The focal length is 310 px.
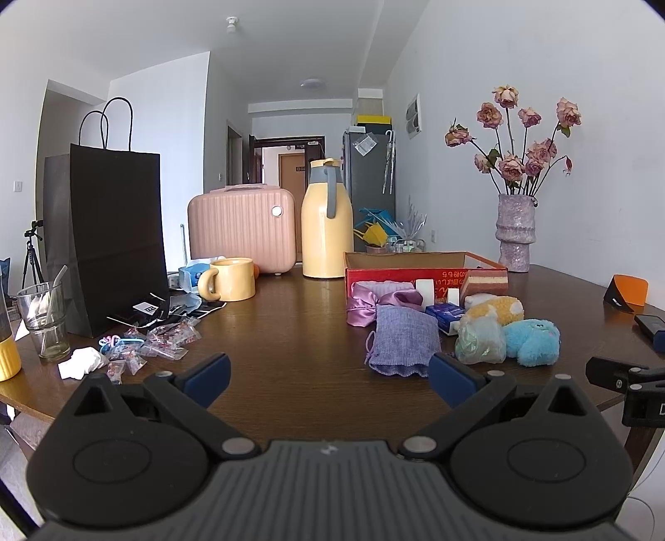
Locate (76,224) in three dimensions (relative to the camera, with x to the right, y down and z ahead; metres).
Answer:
(-0.409, -0.086, 0.371)

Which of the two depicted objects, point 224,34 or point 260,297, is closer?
point 260,297

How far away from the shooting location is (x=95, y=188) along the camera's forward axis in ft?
1.33

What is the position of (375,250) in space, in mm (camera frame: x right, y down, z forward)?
(448, -276, 3071)

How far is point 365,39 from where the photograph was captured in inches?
97.73

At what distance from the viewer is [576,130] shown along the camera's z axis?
67.9cm

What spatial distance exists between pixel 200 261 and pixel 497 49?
1.52m

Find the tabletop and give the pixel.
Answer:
[291,316]

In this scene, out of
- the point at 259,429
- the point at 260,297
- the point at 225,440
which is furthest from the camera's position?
the point at 260,297

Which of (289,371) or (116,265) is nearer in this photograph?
(289,371)

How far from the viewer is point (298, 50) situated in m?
2.72

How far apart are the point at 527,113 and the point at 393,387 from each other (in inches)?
30.67

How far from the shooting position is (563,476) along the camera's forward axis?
0.123 feet

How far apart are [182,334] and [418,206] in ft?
8.06

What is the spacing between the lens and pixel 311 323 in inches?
19.80

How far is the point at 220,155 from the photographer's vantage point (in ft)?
10.74

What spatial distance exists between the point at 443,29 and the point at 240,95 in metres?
3.25

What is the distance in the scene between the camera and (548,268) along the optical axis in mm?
902
